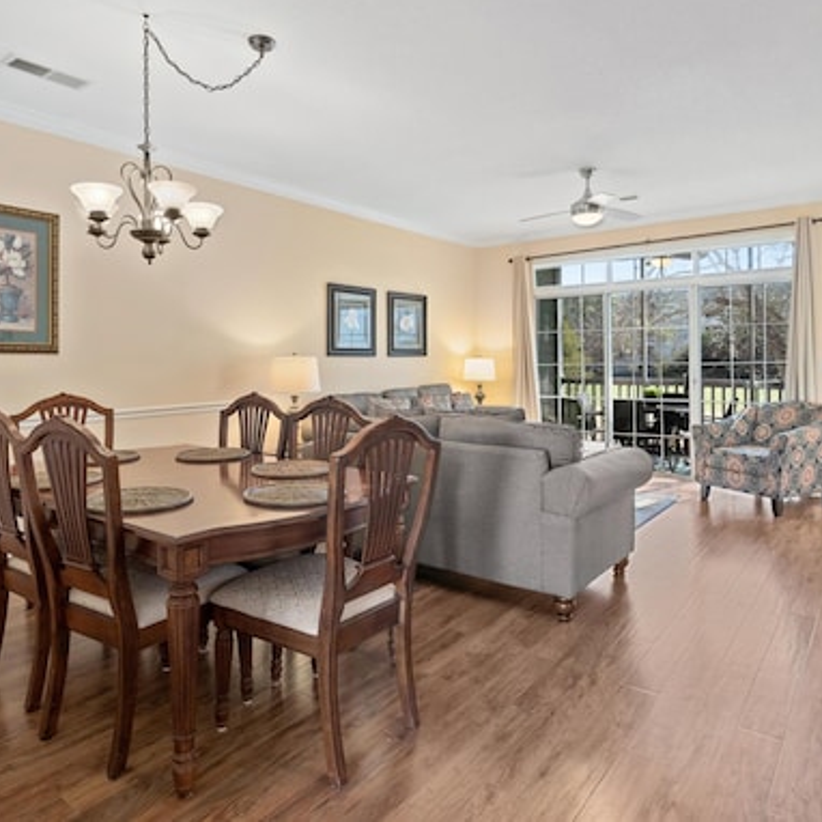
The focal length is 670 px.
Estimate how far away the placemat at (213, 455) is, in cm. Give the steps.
Edge pixels: (175, 455), (251, 455)
Real size ≈ 35.9 cm
Size in pixels = 251 − 175 = 76 px
Depth = focal length × real size ÷ size in pixels = 670 × 35.9 ÷ 76 = 316.5 cm
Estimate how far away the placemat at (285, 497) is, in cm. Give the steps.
Edge pixels: (242, 496), (327, 494)
Real size ≈ 29.0 cm
Size in pixels = √((327 − 242)² + (496 − 494)²) = 85 px
Depth = focal length × real size ÷ size in pixels = 670 × 29.0 ÷ 85 = 228.6 cm
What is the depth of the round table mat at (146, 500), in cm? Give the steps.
Edge pixels: (86, 500), (193, 500)
Real size ≈ 35.4 cm
Size in pixels = 193 − 86 = 107 px
Depth = focal length × real size ÷ size in pixels = 670 × 35.4 ÷ 107 = 221.7 cm
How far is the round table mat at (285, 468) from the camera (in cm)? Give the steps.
Edge pixels: (250, 469), (329, 469)
Real size ≈ 32.5 cm
Size in pixels = 329 − 250 = 79 px
Depth = focal length × real size ÷ size in pixels = 670 × 32.5 ÷ 79 = 275.6 cm
